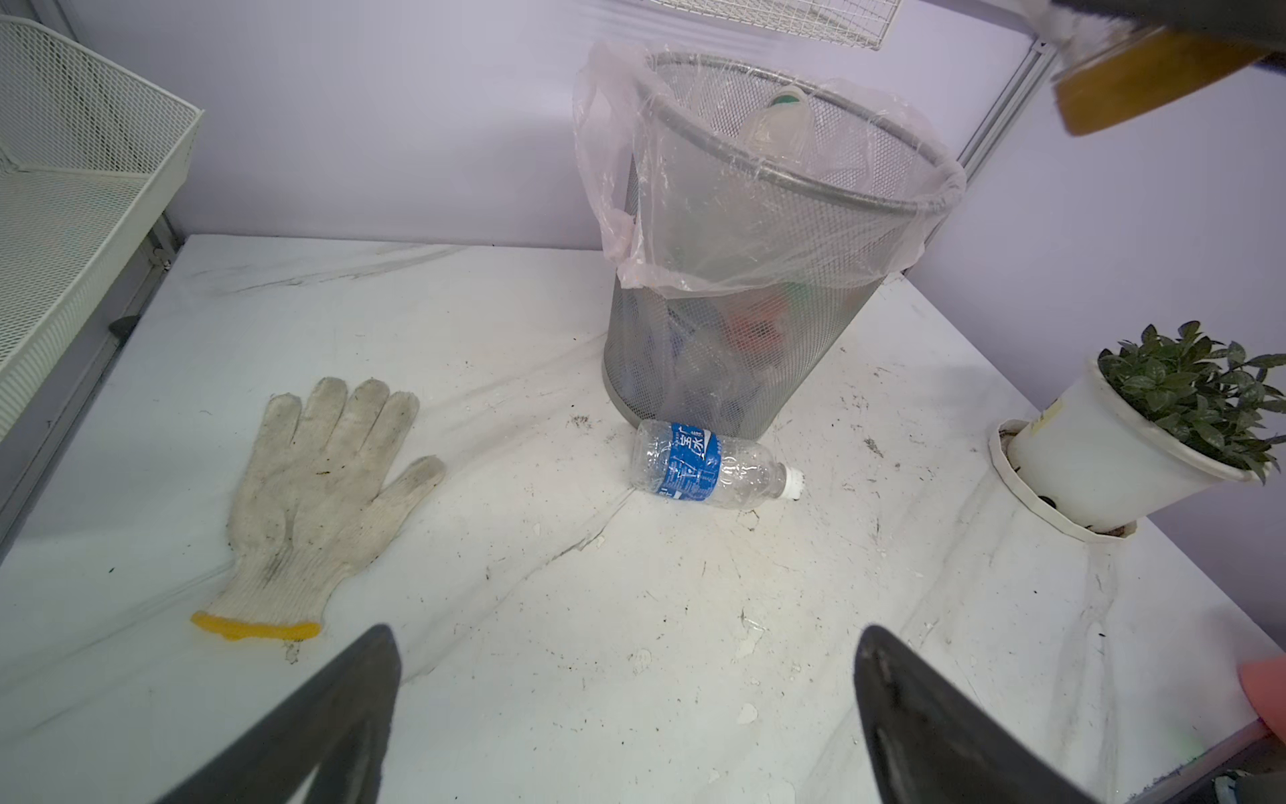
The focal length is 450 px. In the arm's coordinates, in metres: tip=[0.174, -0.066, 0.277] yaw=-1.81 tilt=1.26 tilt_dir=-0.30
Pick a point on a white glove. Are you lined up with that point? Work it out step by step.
White glove: at (315, 520)
Going straight down, the gripper lands at: (539, 803)
Error right in the image ≈ -0.194 m
Error up in the image ≈ 0.153 m
Image right, in the arm's axes = (cos(yaw), sin(yaw)) = (cos(-1.81), sin(-1.81)) = (-0.237, -0.972)
Image up, in the arm's axes = (-sin(yaw), cos(yaw)) = (0.972, -0.237)
Move = error right × image right + error up × image up = -0.194 × (-0.237, -0.972) + 0.153 × (0.972, -0.237) = (0.195, 0.152) m
Goal = tip + move = (0.174, -0.066) + (0.195, 0.152) = (0.369, 0.086) m
Distance to move = √(0.195² + 0.152²) = 0.247 m
Lined up (within 0.02 m)? 0.247 ≥ 0.02, so no
